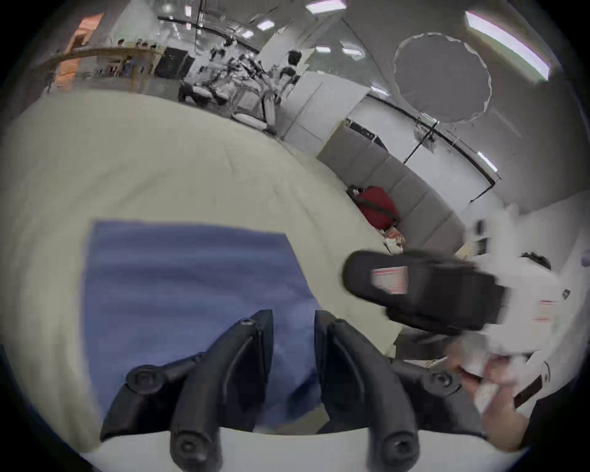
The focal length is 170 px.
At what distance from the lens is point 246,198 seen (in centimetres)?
31.4

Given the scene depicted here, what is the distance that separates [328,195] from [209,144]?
0.470m

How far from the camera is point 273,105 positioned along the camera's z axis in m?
1.981

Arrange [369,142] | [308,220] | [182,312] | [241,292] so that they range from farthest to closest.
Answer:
1. [369,142]
2. [308,220]
3. [241,292]
4. [182,312]

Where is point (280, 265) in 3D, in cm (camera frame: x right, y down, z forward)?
(-2.1, 3.9, 23.8)

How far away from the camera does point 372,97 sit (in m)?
5.506

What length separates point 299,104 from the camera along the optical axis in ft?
9.115

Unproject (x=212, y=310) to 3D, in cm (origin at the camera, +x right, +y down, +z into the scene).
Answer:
(-7.8, 7.0, 14.4)

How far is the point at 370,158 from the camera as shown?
0.929m

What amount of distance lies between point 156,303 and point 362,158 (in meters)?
1.146

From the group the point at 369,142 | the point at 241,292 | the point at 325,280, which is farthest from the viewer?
the point at 369,142

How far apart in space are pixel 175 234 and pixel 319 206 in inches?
16.31

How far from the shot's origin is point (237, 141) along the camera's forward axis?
545 millimetres

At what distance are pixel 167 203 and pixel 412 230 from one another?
93.8cm

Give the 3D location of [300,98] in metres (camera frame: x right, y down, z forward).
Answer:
(0.101, -2.740, 2.765)

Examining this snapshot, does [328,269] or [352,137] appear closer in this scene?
[328,269]

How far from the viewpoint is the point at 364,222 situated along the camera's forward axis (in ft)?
2.391

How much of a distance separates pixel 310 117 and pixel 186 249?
3.286 meters

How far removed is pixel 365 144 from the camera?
95.1 cm

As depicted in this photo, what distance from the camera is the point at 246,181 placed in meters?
0.366

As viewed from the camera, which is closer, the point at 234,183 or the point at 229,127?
the point at 234,183

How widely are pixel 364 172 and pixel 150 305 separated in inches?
43.28

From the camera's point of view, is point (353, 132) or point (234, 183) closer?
point (234, 183)
